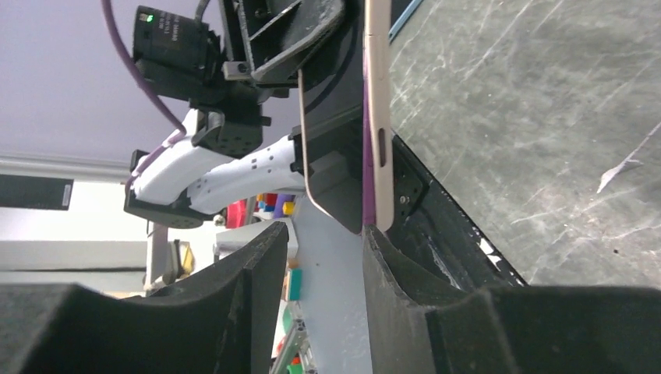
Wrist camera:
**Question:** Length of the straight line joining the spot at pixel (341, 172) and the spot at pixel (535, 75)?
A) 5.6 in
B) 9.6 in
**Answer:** B)

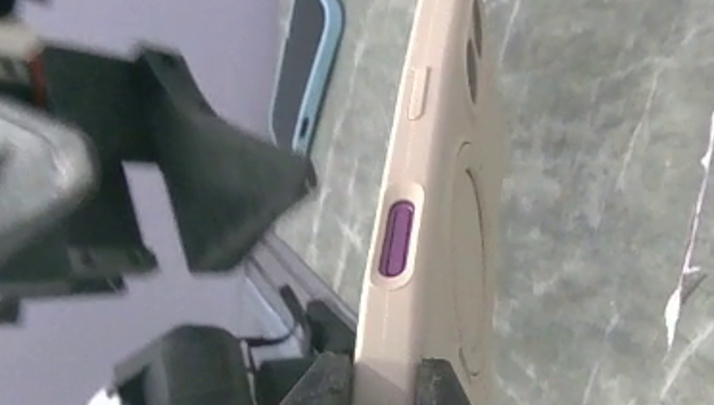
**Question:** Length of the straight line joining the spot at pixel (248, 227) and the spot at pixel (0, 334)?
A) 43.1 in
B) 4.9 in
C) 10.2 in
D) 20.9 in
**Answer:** D)

